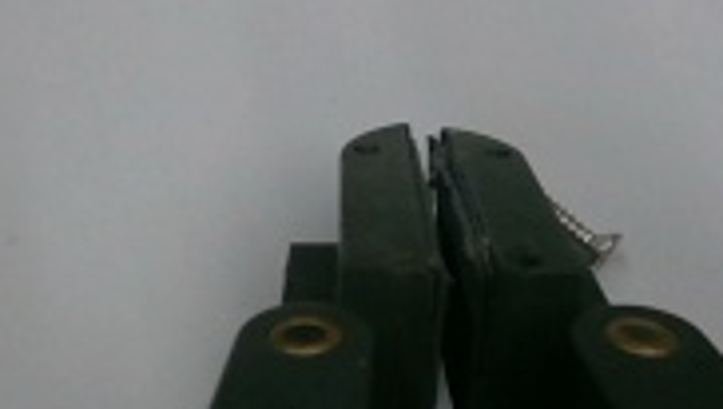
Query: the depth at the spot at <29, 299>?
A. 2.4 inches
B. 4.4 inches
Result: B
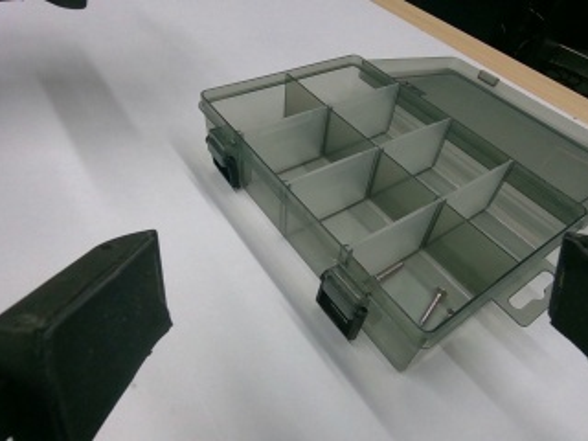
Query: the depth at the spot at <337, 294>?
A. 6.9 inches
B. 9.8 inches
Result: A
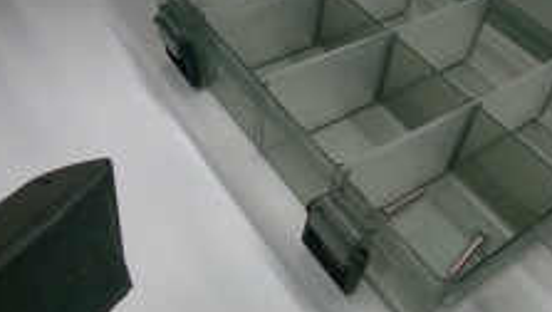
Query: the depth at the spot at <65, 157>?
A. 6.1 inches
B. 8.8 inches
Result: B
